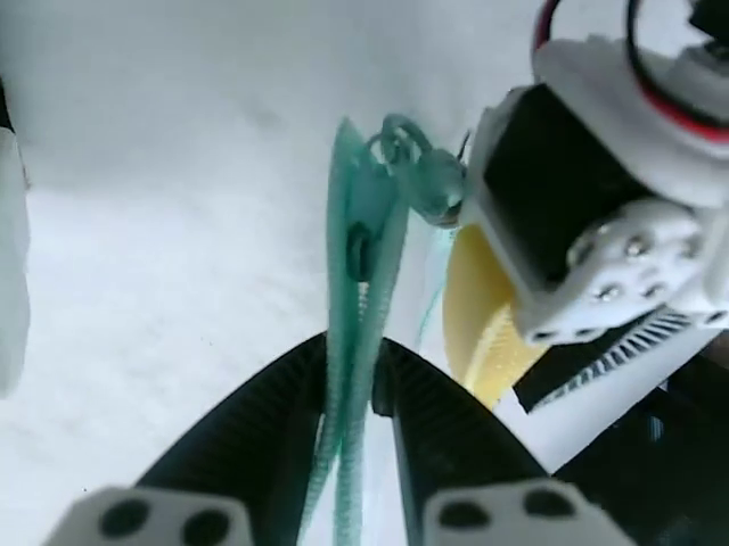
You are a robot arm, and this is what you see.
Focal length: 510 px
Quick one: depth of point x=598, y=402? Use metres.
0.470 m
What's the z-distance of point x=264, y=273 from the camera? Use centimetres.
25.2 cm
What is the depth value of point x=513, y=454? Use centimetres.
9.1 cm
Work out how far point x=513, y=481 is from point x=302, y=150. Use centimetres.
17.6 cm
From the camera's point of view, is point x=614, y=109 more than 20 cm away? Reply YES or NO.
NO
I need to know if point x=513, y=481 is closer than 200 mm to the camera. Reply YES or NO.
YES
